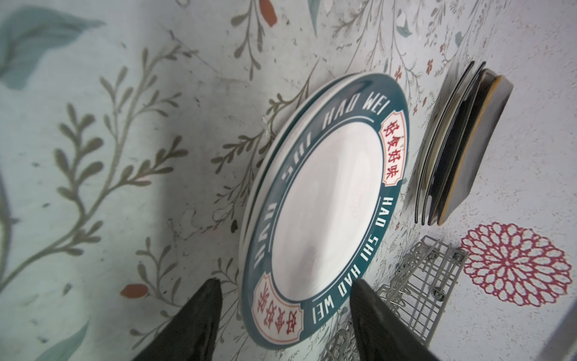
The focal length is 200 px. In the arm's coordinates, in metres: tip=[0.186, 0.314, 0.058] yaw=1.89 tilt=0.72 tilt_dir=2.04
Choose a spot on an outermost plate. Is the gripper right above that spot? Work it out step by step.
Outermost plate: pixel (281, 320)
Spot straight below the gripper: (262, 268)
Offset right in the image: about 0.012 m
Offset up in the image: about -0.048 m
Image right, in the arm's axes = (cos(yaw), sin(yaw)) = (cos(1.89), sin(1.89)) = (-0.314, 0.949)
Image up, in the arm's axes = (-sin(yaw), cos(yaw)) = (-0.949, -0.314)
Move = offset right * image right + offset up * image up = 0.012 * (-0.314, 0.949) + (-0.048) * (-0.949, -0.314) = (0.042, 0.026) m
Target = tip + move = (0.186, 0.314) + (0.042, 0.026) = (0.228, 0.340) m
Distance to move = sqrt(0.042^2 + 0.026^2) = 0.049 m
Lined up (within 0.02 m)? 0.049 >= 0.02, so no
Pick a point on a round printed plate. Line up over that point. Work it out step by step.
Round printed plate: pixel (315, 236)
Spot straight below the gripper: (262, 268)
Offset right in the image: about 0.052 m
Offset up in the image: about -0.011 m (measured in the arm's xy plane; from this camera angle, the point appears above the landing spot)
Image right, in the arm's axes = (cos(yaw), sin(yaw)) = (cos(1.89), sin(1.89)) = (-0.314, 0.949)
Image up, in the arm's axes = (-sin(yaw), cos(yaw)) = (-0.949, -0.314)
Move = offset right * image right + offset up * image up = 0.052 * (-0.314, 0.949) + (-0.011) * (-0.949, -0.314) = (-0.006, 0.053) m
Target = tip + move = (0.186, 0.314) + (-0.006, 0.053) = (0.180, 0.367) m
Distance to move = sqrt((-0.006)^2 + 0.053^2) = 0.053 m
Lined up before moving (within 0.02 m)? 0.053 >= 0.02, so no
